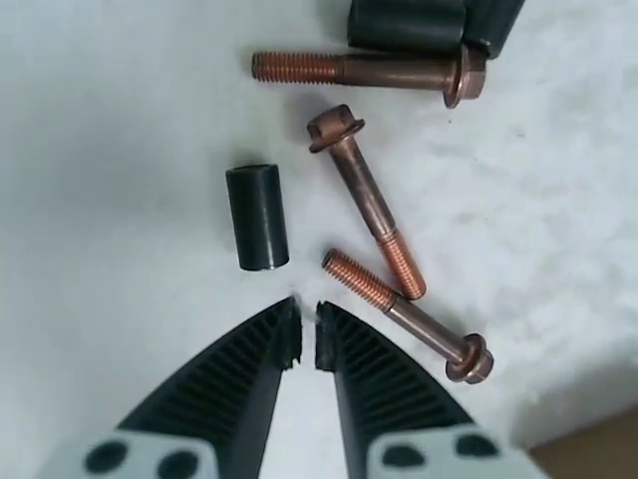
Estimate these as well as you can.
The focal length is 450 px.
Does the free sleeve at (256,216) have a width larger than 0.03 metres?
no

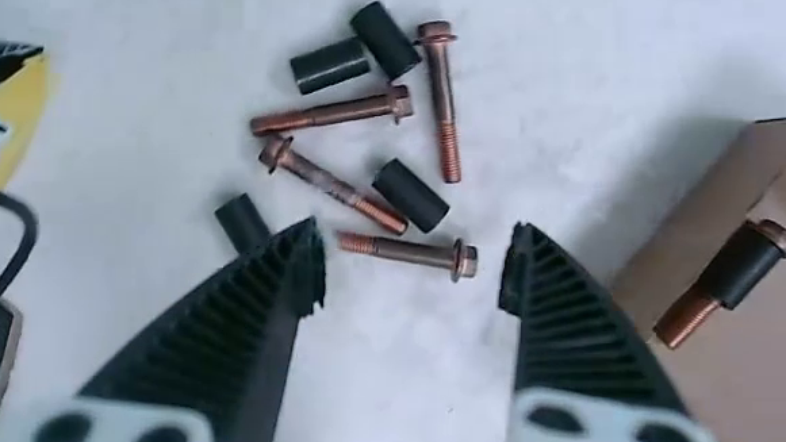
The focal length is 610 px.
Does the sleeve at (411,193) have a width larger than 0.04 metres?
no

